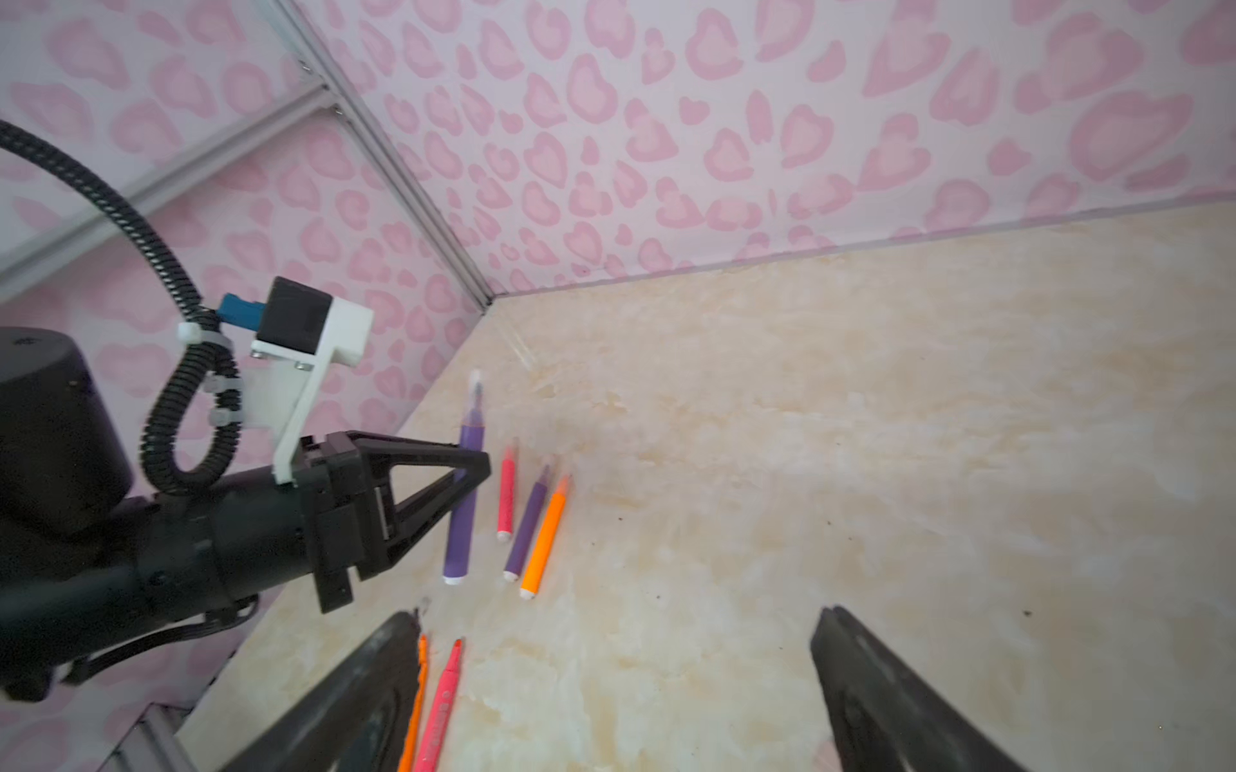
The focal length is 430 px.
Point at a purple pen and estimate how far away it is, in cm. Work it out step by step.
Pixel: (521, 545)
Edges: (509, 581), (547, 464)
Size in the image = sqrt((547 - 509)**2 + (581 - 464)**2) = 123 px
Real size ~ 12.3 cm
Depth = focal length * real size / size in the image = 430 * 12.3 / 123 = 43.0 cm
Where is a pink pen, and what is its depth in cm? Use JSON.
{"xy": [512, 448], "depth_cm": 54.9}
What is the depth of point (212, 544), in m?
0.190
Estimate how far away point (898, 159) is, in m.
0.473
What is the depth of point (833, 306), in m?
0.478
